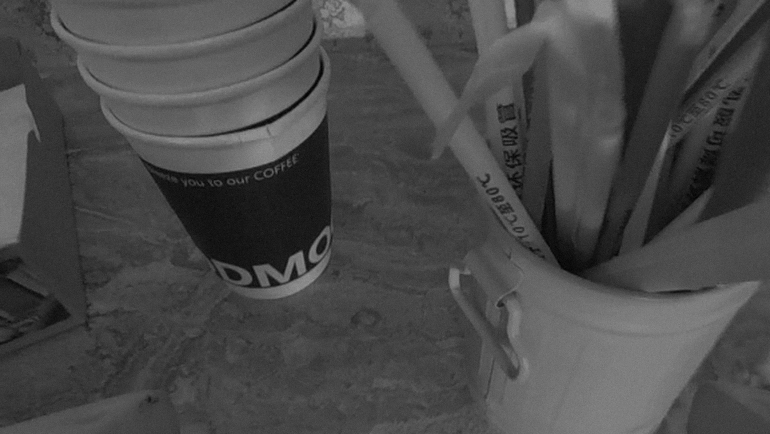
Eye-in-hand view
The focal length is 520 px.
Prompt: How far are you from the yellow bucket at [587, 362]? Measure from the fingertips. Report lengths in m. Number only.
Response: 0.073

